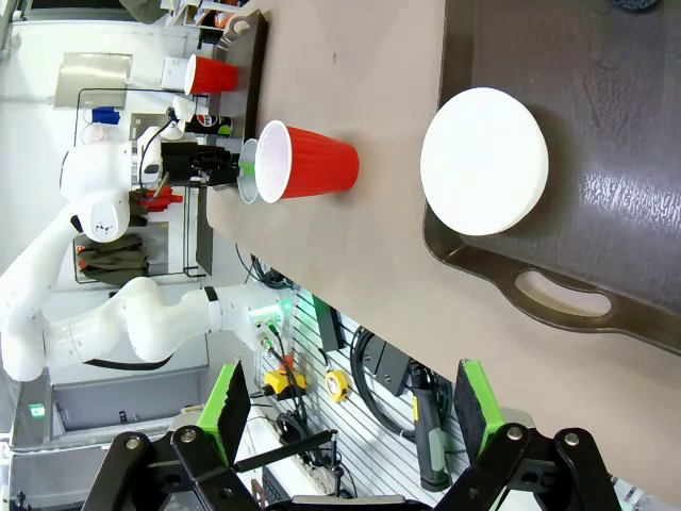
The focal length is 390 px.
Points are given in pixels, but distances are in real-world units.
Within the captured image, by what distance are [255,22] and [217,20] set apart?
8.904 feet

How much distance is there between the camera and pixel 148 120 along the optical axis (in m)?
3.331

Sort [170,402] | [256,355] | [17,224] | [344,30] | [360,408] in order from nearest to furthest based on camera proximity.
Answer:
[344,30] → [360,408] → [256,355] → [17,224] → [170,402]

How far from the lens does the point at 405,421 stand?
2.109ft

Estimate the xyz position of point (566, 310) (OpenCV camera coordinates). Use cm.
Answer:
(18.1, 3.7, 27.3)

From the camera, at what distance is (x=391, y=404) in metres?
0.672

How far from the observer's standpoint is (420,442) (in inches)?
22.10

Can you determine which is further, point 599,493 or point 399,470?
point 399,470

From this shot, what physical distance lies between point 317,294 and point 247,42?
604mm

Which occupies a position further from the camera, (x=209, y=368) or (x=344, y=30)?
(x=209, y=368)

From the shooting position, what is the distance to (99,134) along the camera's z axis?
3086mm

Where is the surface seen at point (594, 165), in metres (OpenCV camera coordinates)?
(0.191, -0.074, 0.242)

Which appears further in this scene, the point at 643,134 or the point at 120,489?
the point at 643,134

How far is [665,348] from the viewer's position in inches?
7.32

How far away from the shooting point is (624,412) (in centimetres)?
23.0

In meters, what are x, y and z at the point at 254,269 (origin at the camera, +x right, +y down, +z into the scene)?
(-0.246, 0.016, 1.084)

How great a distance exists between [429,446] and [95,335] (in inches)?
28.76

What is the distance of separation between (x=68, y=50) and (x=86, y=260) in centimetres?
223.0

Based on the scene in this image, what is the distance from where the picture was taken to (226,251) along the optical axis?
150.78 inches

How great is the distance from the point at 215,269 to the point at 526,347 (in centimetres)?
416.5

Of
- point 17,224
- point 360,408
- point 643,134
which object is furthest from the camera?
point 17,224

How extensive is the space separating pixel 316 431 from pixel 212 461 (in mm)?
917

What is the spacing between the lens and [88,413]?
381.7 centimetres
